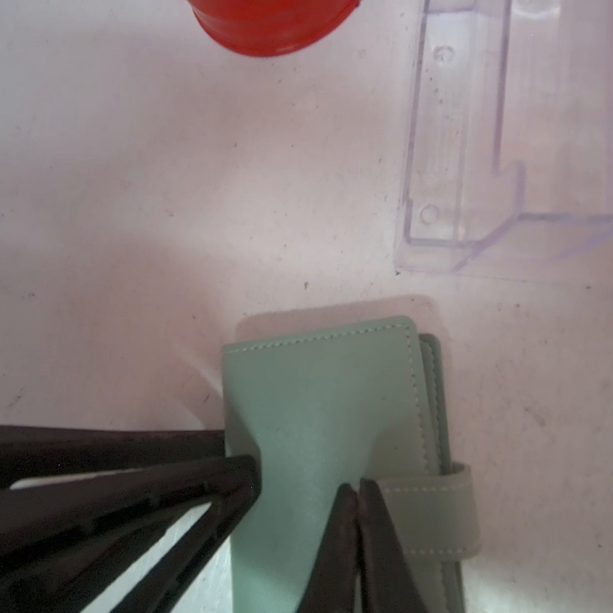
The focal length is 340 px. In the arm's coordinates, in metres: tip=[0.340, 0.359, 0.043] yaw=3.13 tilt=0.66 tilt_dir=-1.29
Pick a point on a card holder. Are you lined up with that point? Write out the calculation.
Card holder: pixel (323, 404)
Going straight down, the gripper lands at: (367, 471)
Error right in the picture: about -0.011 m
Error up in the picture: about 0.023 m
Picture right, in the arm's axes = (cos(yaw), sin(yaw)) = (cos(3.13), sin(3.13)) = (-1.000, 0.012)
Picture up, in the arm's axes = (-sin(yaw), cos(yaw)) = (-0.012, -1.000)
Move = error right * picture right + error up * picture up = -0.011 * (-1.000, 0.012) + 0.023 * (-0.012, -1.000) = (0.011, -0.023) m
Goal = tip + move = (0.340, 0.359) + (0.011, -0.023) = (0.351, 0.336) m
Distance to move = sqrt(0.011^2 + (-0.023)^2) = 0.025 m
Lined up (within 0.02 m)? 0.025 >= 0.02, so no
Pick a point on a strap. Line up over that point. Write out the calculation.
Strap: pixel (429, 509)
Going straight down, the gripper lands at: (367, 471)
Error right in the picture: about 0.021 m
Error up in the picture: about -0.005 m
Picture right, in the arm's axes = (cos(yaw), sin(yaw)) = (cos(3.13), sin(3.13)) = (-1.000, 0.012)
Picture up, in the arm's axes = (-sin(yaw), cos(yaw)) = (-0.012, -1.000)
Move = error right * picture right + error up * picture up = 0.021 * (-1.000, 0.012) + (-0.005) * (-0.012, -1.000) = (-0.021, 0.005) m
Goal = tip + move = (0.340, 0.359) + (-0.021, 0.005) = (0.319, 0.364) m
Distance to move = sqrt((-0.021)^2 + 0.005^2) = 0.022 m
Lined up to begin with (within 0.02 m)? 0.022 >= 0.02, so no
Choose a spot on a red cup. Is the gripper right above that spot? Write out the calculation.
Red cup: pixel (270, 26)
Going straight down, the gripper lands at: (367, 471)
Error right in the picture: about -0.034 m
Error up in the picture: about 0.162 m
Picture right, in the arm's axes = (cos(yaw), sin(yaw)) = (cos(3.13), sin(3.13)) = (-1.000, 0.012)
Picture up, in the arm's axes = (-sin(yaw), cos(yaw)) = (-0.012, -1.000)
Move = error right * picture right + error up * picture up = -0.034 * (-1.000, 0.012) + 0.162 * (-0.012, -1.000) = (0.032, -0.162) m
Goal = tip + move = (0.340, 0.359) + (0.032, -0.162) = (0.372, 0.197) m
Distance to move = sqrt(0.032^2 + (-0.162)^2) = 0.165 m
Lined up (within 0.02 m)? 0.165 >= 0.02, so no
